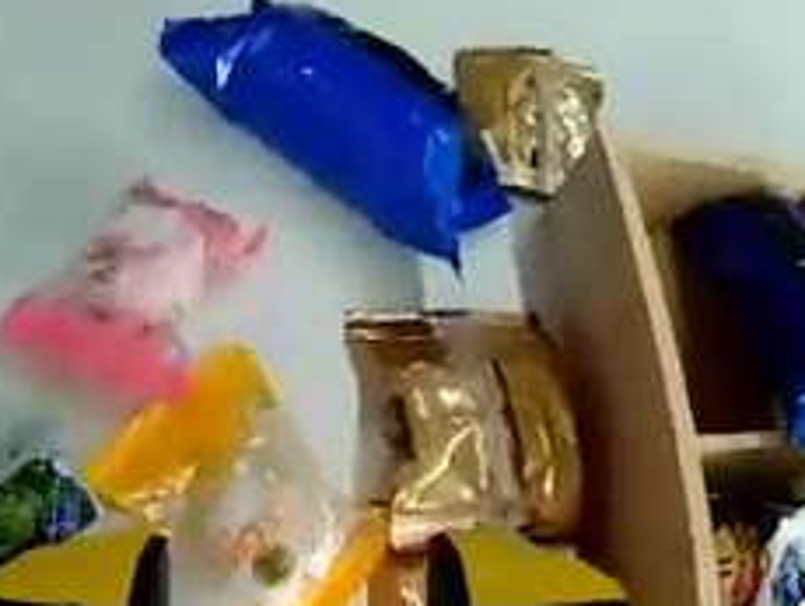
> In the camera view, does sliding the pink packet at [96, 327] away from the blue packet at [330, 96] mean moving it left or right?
Left
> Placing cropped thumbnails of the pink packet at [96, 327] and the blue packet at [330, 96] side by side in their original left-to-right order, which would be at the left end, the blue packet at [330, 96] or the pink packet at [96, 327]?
The pink packet
